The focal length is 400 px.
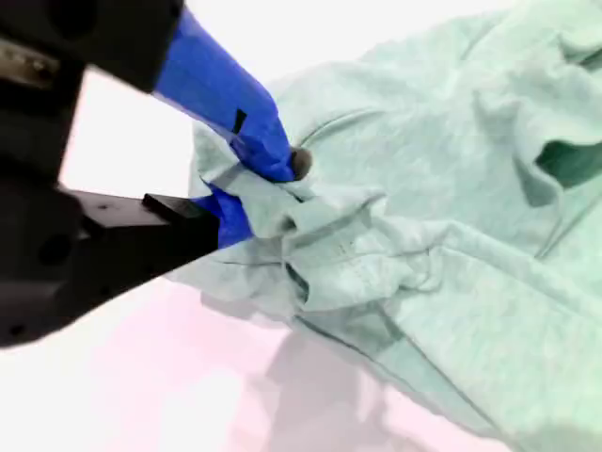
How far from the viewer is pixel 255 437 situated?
0.150 metres
